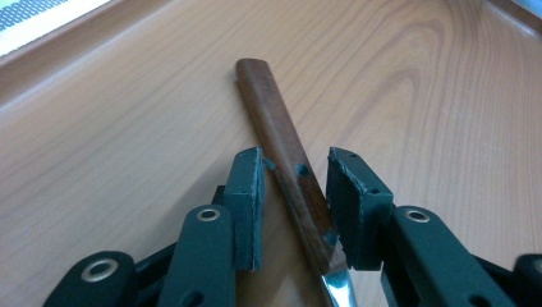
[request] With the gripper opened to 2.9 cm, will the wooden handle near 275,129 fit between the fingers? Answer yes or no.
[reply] yes
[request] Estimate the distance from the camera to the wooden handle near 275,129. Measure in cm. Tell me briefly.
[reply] Somewhere near 10.2 cm.
